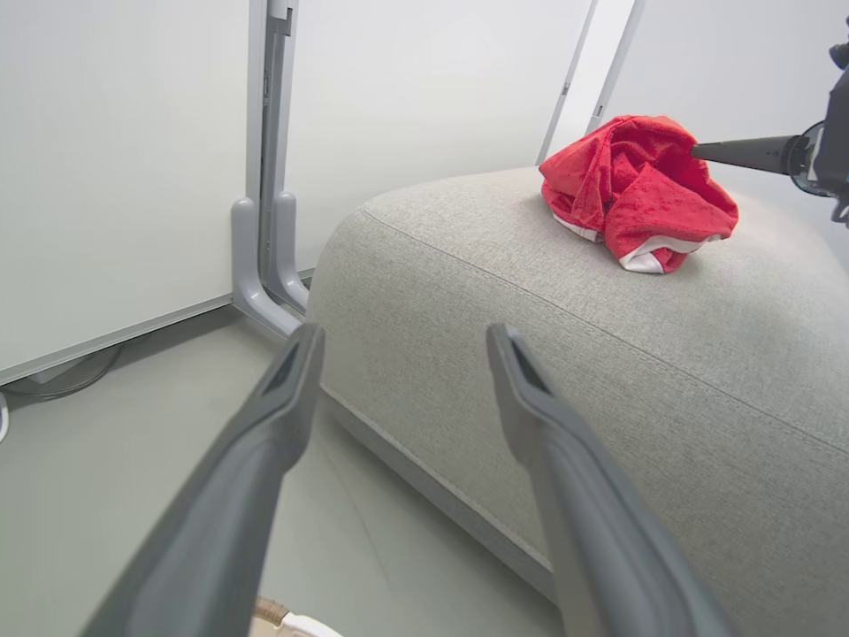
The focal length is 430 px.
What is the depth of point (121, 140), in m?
0.49
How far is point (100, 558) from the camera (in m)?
0.42
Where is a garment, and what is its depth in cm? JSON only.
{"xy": [633, 193], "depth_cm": 36.2}
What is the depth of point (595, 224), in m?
0.39
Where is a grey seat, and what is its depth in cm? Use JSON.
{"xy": [720, 364], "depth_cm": 30.2}
